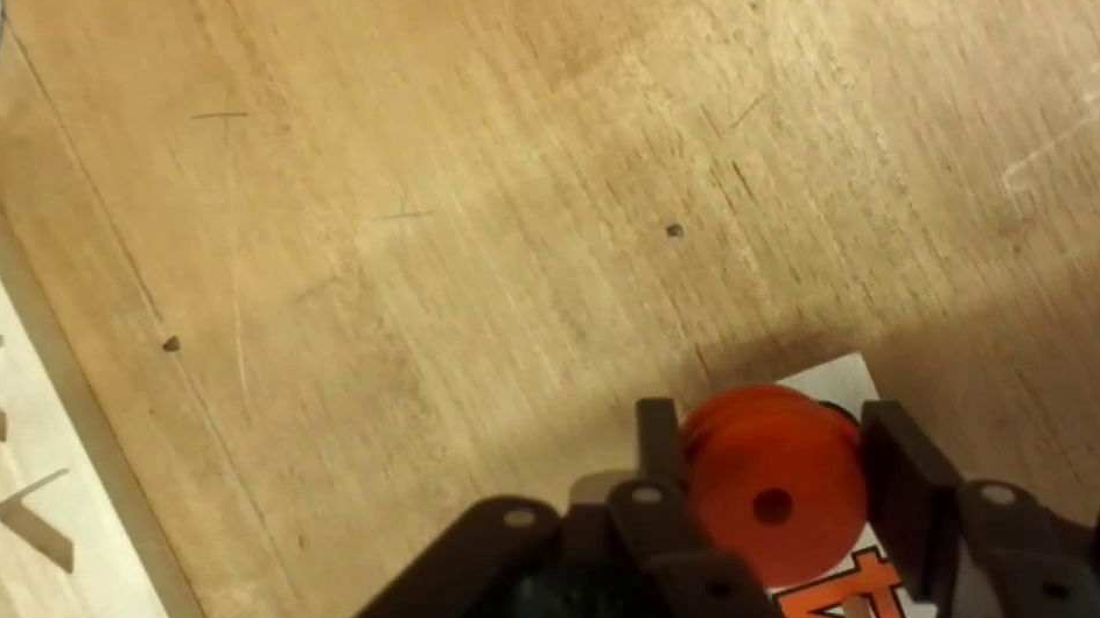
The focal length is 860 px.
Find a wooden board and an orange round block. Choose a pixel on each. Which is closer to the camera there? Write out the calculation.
Wooden board: pixel (20, 547), depth: about 28.5 cm
Orange round block: pixel (771, 442), depth: about 15.8 cm
Compare the depths: 15.8 < 28.5
Answer: orange round block
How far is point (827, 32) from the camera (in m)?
0.236
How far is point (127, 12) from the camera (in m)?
0.273
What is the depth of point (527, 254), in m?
0.257
